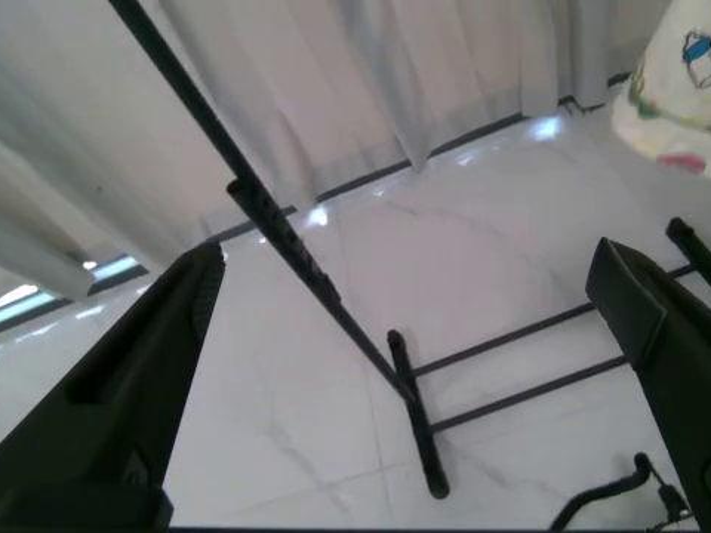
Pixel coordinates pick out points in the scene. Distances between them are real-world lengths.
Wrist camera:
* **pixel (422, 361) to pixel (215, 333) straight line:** 65cm.
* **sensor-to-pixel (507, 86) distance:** 142cm.
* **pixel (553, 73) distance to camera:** 132cm.
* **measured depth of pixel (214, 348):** 142cm.
